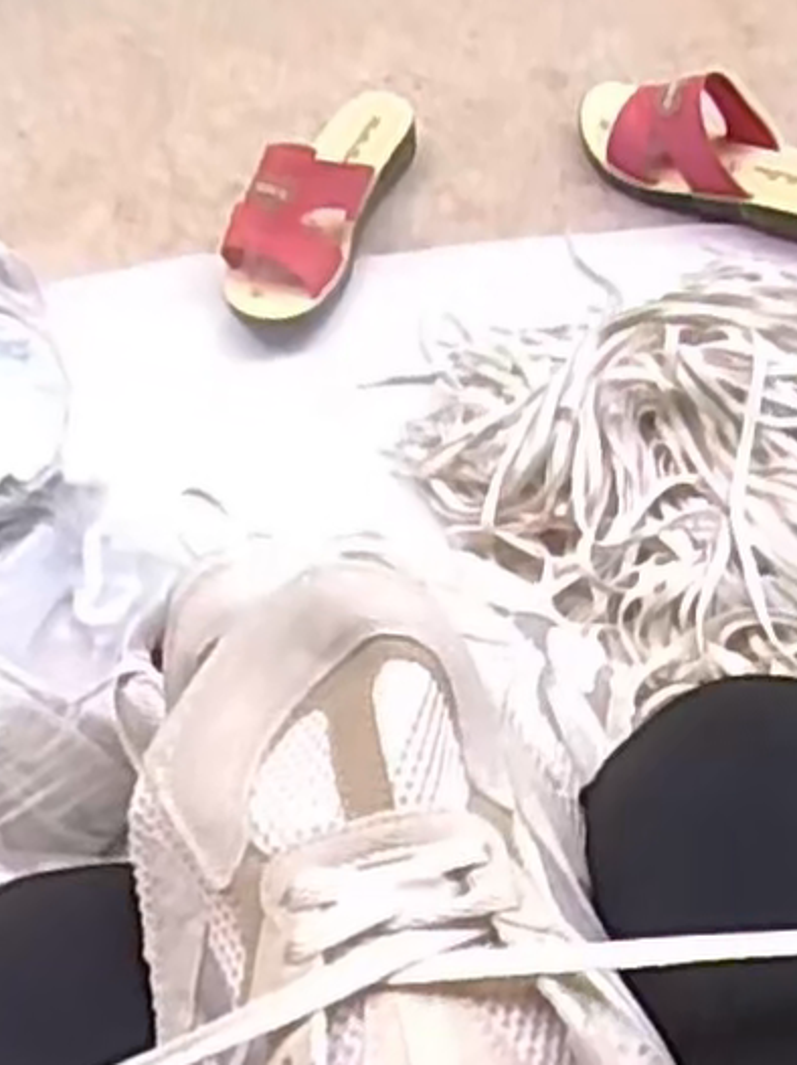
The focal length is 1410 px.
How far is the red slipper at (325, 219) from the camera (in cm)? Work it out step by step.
Edge pixels: (375, 89), (248, 321)
Physical size across the view ≈ 19.6 cm
Size in pixels = sqrt((375 - 248)^2 + (321 - 89)^2) = 264 px
Distance from the camera = focal length * physical size / size in pixels = 1410 * 19.6 / 264 = 104.7 cm
